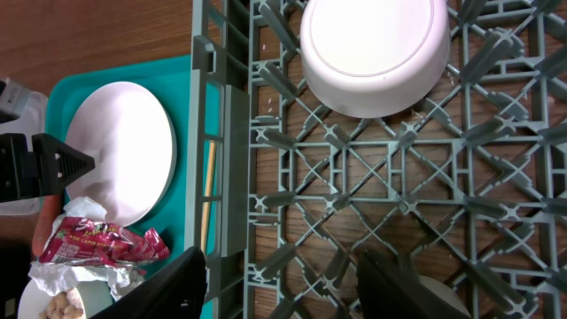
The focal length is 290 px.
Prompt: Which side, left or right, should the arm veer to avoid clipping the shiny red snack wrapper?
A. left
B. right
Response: B. right

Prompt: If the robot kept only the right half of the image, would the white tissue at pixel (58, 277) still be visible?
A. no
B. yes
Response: A. no

